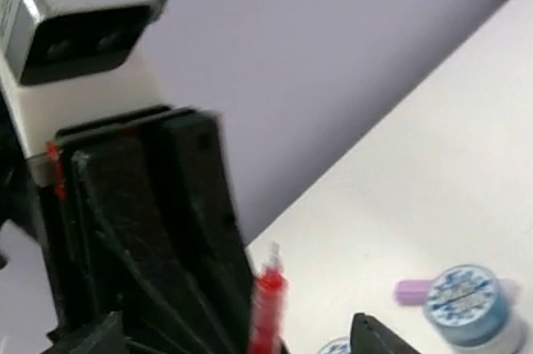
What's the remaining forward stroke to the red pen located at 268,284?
3.1 centimetres or so.
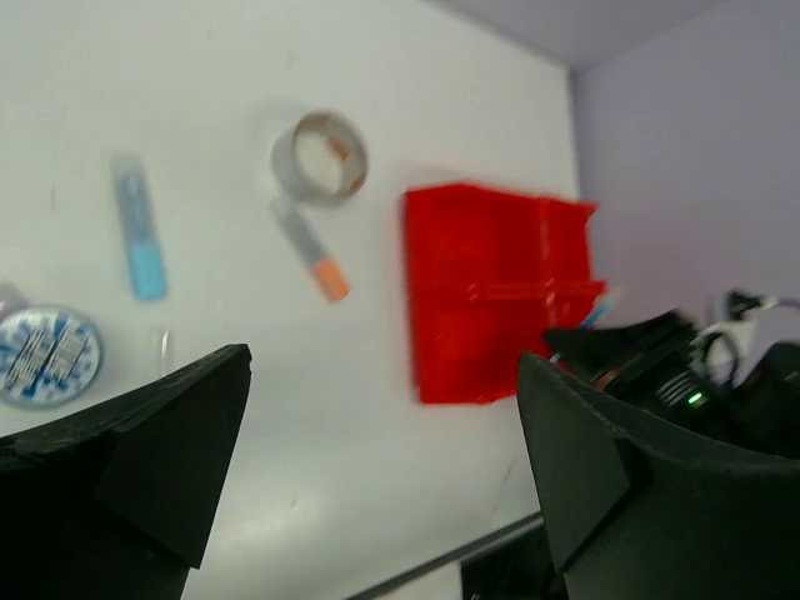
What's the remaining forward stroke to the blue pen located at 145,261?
18.6 centimetres or so.
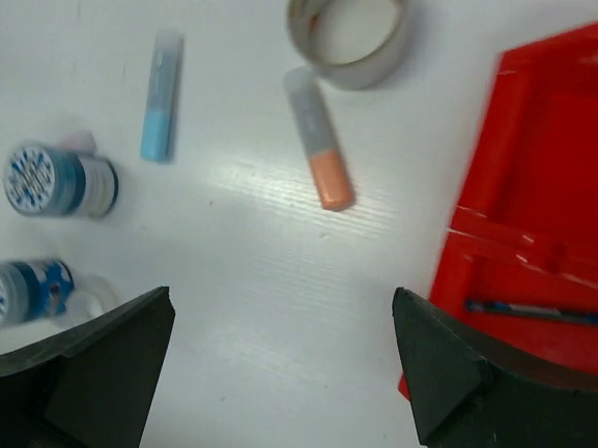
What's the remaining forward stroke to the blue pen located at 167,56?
28.5 centimetres or so.
